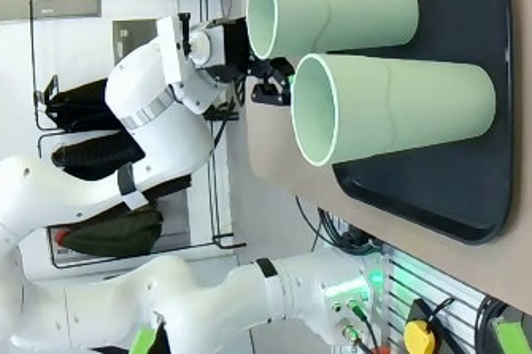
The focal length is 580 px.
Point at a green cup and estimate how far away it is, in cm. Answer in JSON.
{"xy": [359, 105], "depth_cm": 41.0}
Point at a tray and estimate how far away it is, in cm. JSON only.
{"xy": [447, 188], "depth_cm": 56.0}
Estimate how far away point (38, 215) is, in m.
0.76
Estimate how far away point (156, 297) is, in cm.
87.3
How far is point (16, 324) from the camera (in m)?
0.78
